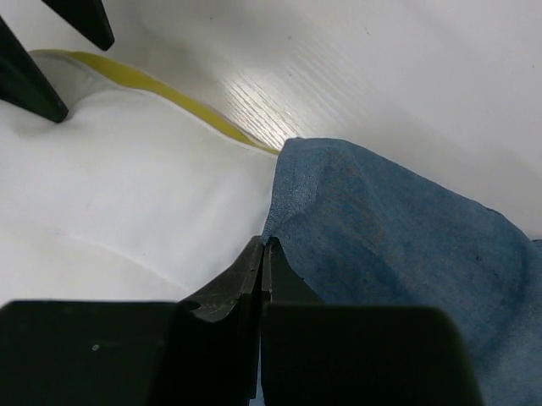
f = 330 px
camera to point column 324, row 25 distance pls 249 mm.
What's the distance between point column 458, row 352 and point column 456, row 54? 265 mm.
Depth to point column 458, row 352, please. 31 mm.
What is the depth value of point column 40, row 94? 181 mm.
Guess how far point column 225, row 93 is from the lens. 265 mm.
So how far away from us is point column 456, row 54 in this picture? 239 mm.
